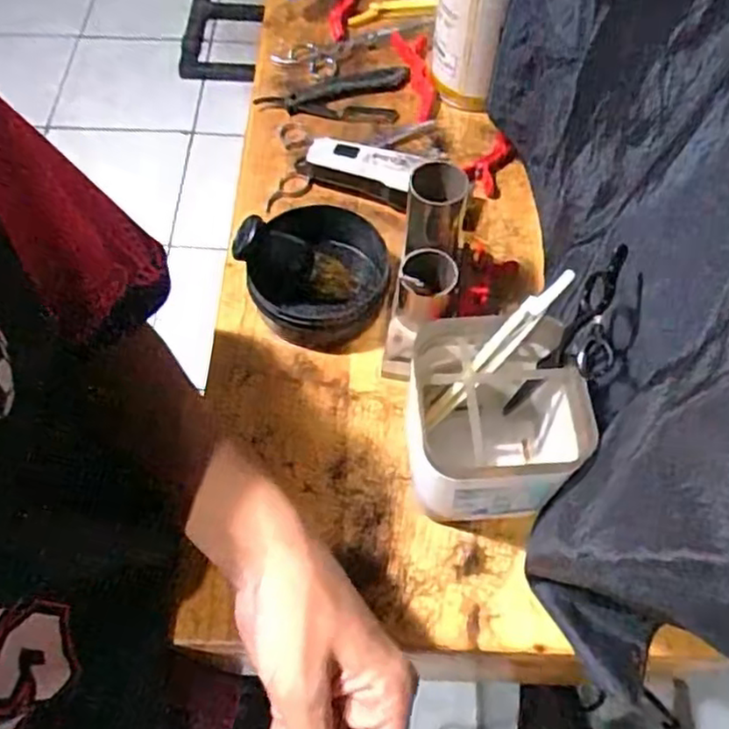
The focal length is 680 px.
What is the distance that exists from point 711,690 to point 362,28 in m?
0.622

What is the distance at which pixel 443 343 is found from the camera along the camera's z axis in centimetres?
40.2

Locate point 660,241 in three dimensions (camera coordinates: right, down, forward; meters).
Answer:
(0.143, -0.059, 0.328)

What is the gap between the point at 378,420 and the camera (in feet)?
1.507

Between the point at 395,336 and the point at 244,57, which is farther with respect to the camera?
the point at 244,57

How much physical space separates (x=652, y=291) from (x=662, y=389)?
0.050 meters

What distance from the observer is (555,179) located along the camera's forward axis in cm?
49.3

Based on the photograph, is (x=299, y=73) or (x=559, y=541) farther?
(x=299, y=73)

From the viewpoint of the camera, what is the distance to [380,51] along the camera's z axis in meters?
0.636

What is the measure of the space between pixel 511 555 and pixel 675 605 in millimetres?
112

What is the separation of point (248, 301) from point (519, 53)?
0.917 feet

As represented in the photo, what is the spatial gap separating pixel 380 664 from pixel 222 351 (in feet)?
0.845

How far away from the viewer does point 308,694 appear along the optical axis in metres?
0.281

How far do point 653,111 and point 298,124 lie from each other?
0.323 meters

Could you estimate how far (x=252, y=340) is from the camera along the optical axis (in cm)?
48.7

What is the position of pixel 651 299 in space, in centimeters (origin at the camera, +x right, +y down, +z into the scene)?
(14.2, -3.2, 33.7)

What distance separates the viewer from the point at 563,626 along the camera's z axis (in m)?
0.394

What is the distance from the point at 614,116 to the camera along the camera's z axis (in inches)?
16.16

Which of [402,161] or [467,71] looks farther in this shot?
[467,71]

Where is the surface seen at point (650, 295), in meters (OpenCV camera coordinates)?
(0.142, -0.034, 0.337)

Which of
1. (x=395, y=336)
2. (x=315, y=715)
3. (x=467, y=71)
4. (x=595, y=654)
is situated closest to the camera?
(x=315, y=715)

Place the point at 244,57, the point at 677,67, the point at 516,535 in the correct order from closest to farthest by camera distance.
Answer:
the point at 677,67 < the point at 516,535 < the point at 244,57

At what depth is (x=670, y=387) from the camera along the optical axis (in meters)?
0.319
